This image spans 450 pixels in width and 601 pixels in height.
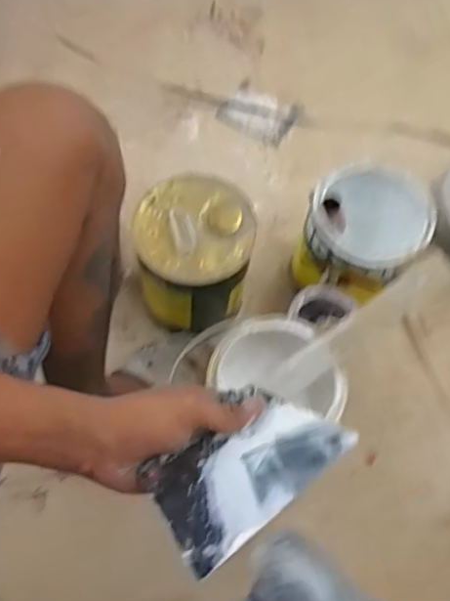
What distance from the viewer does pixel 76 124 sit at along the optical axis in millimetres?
450

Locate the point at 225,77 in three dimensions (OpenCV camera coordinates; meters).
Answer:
(0.000, -0.428, 1.093)

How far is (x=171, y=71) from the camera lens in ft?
3.546

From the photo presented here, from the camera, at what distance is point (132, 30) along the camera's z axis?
4.006 feet

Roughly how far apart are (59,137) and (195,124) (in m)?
0.661

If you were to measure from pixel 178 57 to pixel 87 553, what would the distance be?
891 mm

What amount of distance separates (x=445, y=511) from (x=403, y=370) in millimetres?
209

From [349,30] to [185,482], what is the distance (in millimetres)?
1061

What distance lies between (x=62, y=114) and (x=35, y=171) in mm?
54

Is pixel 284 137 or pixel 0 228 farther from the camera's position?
pixel 284 137

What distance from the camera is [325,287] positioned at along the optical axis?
2.695 ft

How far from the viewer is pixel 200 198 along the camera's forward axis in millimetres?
781

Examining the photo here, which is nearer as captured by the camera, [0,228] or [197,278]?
[0,228]

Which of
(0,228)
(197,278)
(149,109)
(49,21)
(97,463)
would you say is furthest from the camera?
(49,21)

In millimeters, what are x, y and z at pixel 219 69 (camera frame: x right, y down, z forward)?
(-13, -444, 1096)

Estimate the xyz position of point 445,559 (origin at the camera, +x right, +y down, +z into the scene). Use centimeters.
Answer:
(30.0, 35.4, 77.8)

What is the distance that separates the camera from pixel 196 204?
2.564ft

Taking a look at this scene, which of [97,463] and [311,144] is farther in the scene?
[311,144]

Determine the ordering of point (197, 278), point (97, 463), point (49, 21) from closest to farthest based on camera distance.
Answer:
1. point (97, 463)
2. point (197, 278)
3. point (49, 21)

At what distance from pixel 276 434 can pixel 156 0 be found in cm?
109.9

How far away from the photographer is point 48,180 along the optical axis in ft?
1.538

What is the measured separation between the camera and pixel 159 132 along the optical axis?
1.056 meters

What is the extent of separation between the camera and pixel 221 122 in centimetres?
107.7
